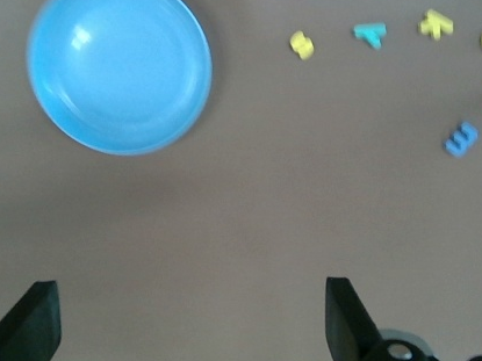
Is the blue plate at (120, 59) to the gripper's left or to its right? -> Going by the photo, left.
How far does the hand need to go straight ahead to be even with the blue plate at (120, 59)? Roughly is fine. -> The blue plate at (120, 59) is 36cm ahead.
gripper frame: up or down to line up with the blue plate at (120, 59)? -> The gripper should go up.
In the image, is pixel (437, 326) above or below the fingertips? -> In the image, pixel (437, 326) is below the fingertips.
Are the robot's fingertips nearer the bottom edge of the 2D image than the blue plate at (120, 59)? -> Yes.
